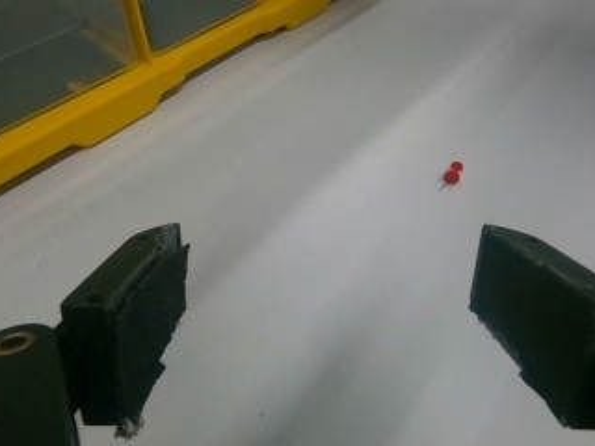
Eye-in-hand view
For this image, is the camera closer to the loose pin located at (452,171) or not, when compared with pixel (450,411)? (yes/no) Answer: No.
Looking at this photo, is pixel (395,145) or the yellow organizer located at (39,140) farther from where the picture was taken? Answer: Pixel (395,145).
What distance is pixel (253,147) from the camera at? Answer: 25.0 centimetres.
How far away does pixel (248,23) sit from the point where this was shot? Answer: 29.6 centimetres.
